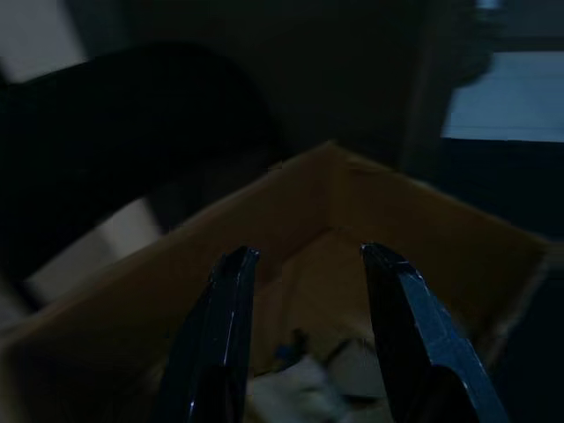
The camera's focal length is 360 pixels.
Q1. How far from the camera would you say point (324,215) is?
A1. 58.1 centimeters

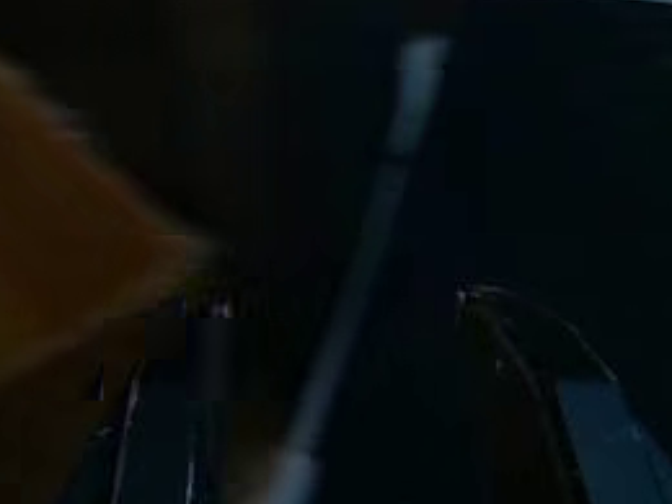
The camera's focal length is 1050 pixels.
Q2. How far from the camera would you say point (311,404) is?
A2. 98.1 centimeters

